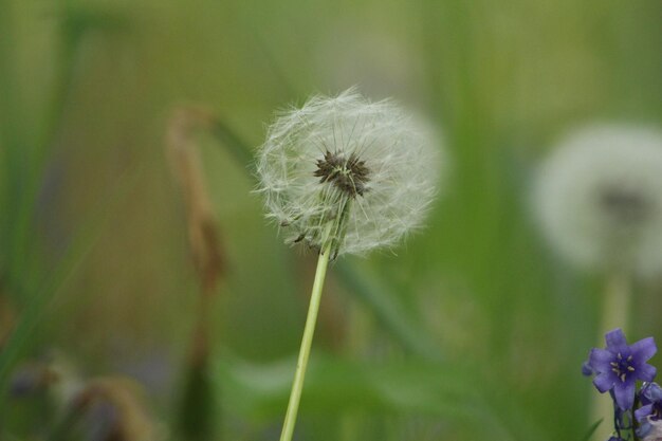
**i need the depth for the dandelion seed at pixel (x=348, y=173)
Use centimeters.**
39.6

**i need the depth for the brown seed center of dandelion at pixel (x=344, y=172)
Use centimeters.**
39.5

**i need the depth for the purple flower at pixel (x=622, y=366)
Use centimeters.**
38.2

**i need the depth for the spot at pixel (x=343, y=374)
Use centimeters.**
49.5

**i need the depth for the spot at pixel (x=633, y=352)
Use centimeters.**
38.4

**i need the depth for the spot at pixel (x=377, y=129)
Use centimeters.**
42.9

